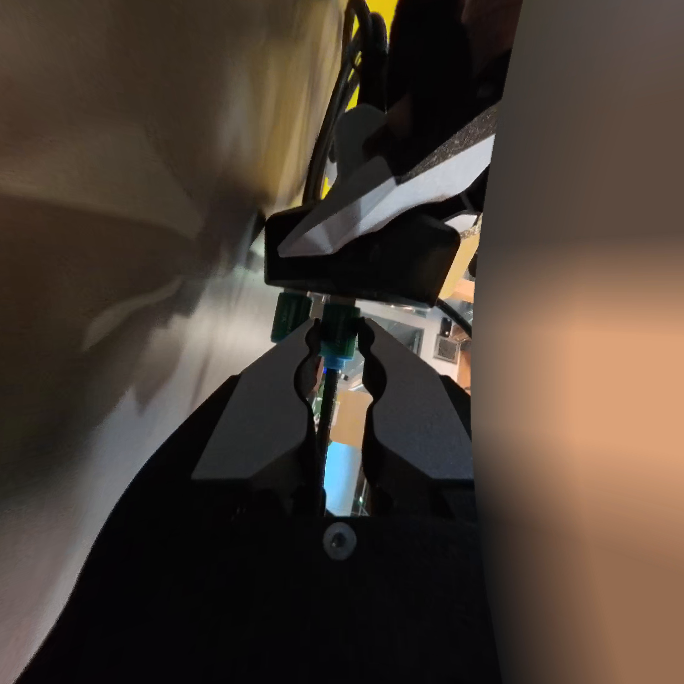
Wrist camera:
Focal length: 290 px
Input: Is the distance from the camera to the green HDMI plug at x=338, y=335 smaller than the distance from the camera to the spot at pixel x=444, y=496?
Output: No
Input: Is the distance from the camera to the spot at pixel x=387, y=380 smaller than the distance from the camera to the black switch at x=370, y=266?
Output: Yes
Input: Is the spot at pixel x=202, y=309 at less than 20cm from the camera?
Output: Yes
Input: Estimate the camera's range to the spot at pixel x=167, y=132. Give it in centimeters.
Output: 6.3cm
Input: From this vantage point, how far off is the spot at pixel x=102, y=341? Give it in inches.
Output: 2.4in
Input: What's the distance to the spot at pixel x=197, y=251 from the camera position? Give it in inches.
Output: 3.6in
